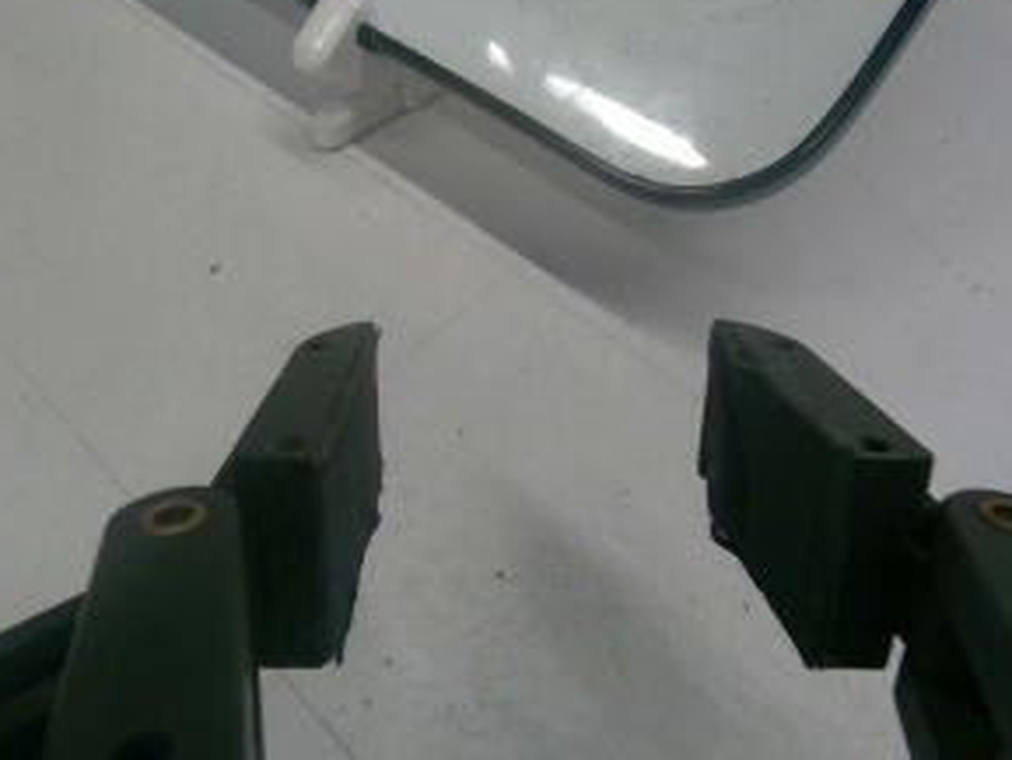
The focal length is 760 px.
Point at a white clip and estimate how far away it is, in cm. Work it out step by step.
Position in the image: (390, 89)
Edge pixels: (302, 28), (382, 122)
Size in pixels = √((382 − 302)² + (122 − 28)²) = 123 px
True size ≈ 3.3 cm
Depth = focal length × true size ÷ size in pixels = 760 × 3.3 ÷ 123 = 20.4 cm
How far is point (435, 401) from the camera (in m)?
0.157
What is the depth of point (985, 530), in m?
0.064
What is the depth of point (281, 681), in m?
0.125
